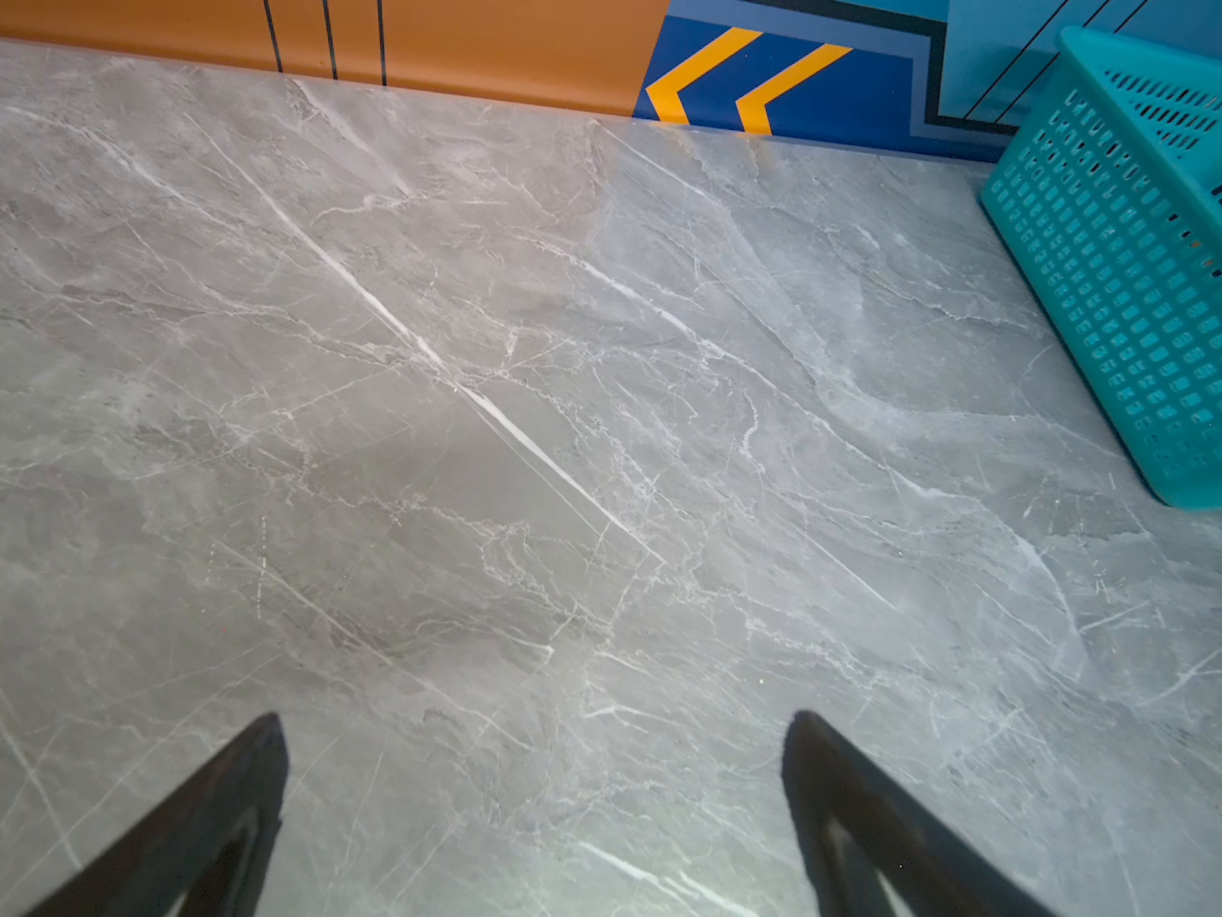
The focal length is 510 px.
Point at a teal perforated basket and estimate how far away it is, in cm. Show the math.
Pixel: (1133, 317)
Endpoints: (1134, 39), (1134, 464)
Span in the image = 464 - 39 = 425 px
Actual span ≈ 30.0 cm
Depth = focal length × actual span / span in the image = 510 × 30.0 / 425 = 36.0 cm
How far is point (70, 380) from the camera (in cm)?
23.4
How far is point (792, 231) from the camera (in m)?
0.383
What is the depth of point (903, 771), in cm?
23.2
